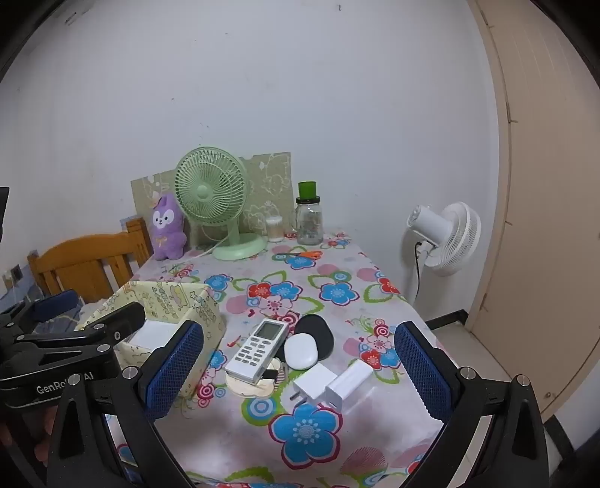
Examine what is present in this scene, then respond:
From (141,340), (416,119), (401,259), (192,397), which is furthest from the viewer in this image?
(401,259)

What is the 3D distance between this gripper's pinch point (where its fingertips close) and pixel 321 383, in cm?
16.9

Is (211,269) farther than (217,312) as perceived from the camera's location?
Yes

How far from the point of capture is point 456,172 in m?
0.793

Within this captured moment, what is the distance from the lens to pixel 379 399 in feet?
0.782

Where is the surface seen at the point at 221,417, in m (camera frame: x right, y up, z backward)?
(-0.096, -0.200, -0.227)

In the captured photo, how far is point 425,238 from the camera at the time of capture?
73.8cm

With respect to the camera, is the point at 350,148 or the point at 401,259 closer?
the point at 350,148

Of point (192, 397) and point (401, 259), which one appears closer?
point (192, 397)

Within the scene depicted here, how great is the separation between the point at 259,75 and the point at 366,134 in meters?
0.424

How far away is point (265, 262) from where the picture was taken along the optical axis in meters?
0.616

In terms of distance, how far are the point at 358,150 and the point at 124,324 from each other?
81.2cm

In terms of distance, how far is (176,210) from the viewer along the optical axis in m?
0.672

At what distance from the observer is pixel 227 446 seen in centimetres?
18.9

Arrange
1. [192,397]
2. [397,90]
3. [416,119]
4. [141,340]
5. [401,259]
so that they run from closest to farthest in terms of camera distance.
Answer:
[192,397] < [141,340] < [397,90] < [416,119] < [401,259]

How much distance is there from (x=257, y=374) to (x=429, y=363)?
0.247m

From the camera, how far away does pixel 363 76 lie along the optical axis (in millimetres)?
606

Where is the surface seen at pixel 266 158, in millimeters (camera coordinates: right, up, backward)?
(-105, 324, -709)

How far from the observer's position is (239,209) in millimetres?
575

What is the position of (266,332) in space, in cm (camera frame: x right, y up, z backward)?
(-4.8, -11.4, -33.8)

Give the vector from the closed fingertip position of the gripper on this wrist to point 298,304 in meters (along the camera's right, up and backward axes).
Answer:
(0.000, -0.054, -0.311)

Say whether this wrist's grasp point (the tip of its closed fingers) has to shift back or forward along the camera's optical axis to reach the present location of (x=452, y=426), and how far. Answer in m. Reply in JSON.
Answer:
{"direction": "back", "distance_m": 0.087}

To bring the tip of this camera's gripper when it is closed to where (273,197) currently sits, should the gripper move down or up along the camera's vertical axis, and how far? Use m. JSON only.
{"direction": "up", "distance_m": 0.240}

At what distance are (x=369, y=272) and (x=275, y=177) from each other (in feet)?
1.459

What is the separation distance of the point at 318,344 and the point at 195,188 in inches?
18.02

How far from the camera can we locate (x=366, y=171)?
0.764m

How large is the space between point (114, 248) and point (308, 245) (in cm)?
75.4
